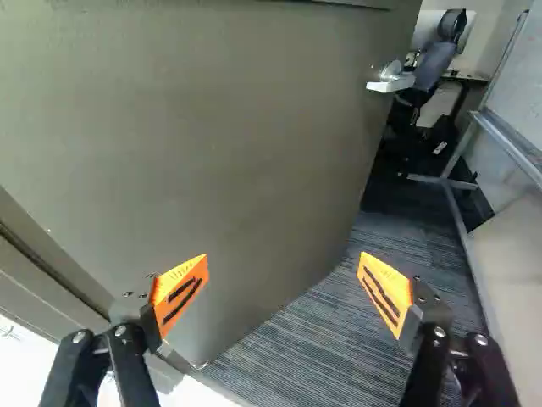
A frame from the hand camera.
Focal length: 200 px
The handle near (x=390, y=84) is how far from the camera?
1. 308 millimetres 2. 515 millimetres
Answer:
2. 515 millimetres
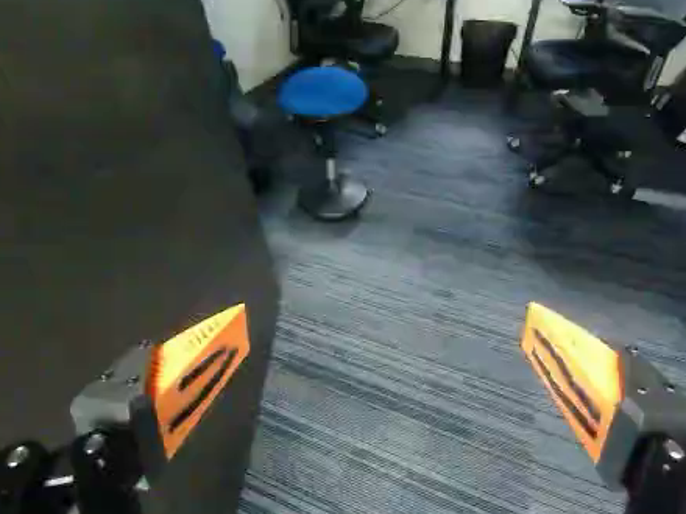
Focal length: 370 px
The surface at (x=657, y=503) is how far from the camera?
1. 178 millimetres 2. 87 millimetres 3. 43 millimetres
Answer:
2. 87 millimetres
